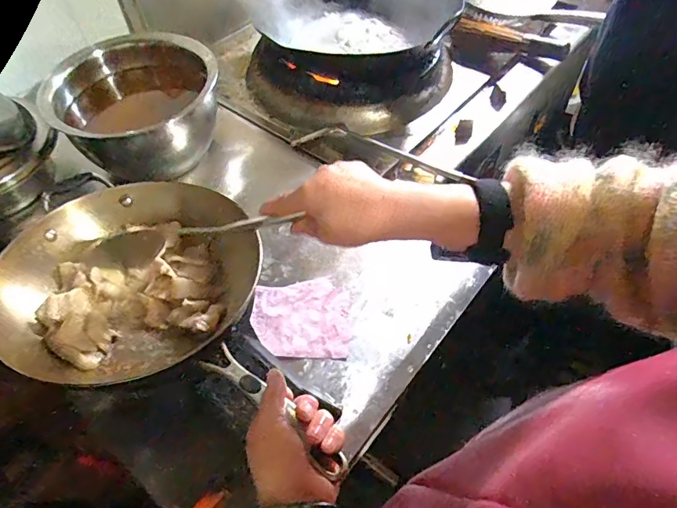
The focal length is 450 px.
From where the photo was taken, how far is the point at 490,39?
44.89 inches

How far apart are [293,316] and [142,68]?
22.78 inches

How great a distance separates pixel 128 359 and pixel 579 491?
512 millimetres

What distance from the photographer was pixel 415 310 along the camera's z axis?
2.360ft

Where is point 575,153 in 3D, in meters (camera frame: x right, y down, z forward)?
(0.554, -0.235, 1.057)

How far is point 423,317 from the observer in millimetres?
707

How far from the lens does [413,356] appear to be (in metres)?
0.66

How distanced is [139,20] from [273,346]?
35.46 inches

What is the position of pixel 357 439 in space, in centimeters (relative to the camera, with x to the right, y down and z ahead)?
(2.5, 24.3, 59.0)

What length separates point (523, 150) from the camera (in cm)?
106.4

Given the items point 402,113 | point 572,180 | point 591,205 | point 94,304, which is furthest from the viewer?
point 402,113

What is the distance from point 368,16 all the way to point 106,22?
0.63m

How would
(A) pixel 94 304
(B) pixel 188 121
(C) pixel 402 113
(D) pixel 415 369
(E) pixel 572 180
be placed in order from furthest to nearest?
1. (C) pixel 402 113
2. (B) pixel 188 121
3. (D) pixel 415 369
4. (A) pixel 94 304
5. (E) pixel 572 180

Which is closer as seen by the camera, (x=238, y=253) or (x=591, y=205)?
(x=591, y=205)

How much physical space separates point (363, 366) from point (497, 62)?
0.93 metres

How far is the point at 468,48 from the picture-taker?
1.18m

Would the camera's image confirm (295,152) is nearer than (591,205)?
No

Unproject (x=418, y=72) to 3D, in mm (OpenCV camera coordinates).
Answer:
(178, -405, 1008)

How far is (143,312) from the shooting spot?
595 mm

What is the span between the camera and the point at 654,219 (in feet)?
1.03

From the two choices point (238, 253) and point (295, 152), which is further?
point (295, 152)

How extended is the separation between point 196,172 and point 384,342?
0.50 m

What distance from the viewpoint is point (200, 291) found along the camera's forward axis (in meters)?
0.61
